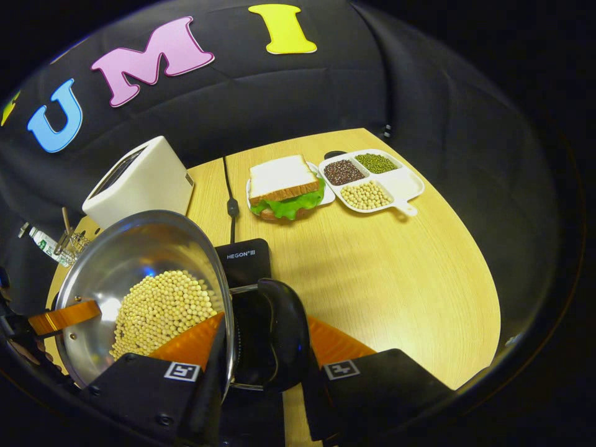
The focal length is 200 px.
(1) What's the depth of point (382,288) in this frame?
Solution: 0.204 meters
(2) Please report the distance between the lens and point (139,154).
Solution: 0.251 meters
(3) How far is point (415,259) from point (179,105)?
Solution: 0.718 meters
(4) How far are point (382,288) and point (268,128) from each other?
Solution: 0.627 meters
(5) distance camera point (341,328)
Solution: 0.182 meters
